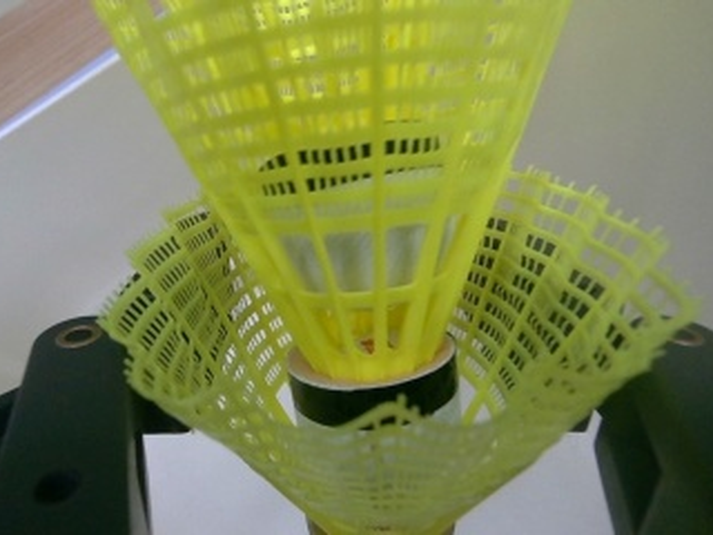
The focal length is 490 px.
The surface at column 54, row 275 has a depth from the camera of 19.0 cm.
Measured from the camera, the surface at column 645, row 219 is 20.3 cm away.
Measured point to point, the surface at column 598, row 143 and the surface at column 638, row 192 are 2.6 cm apart.
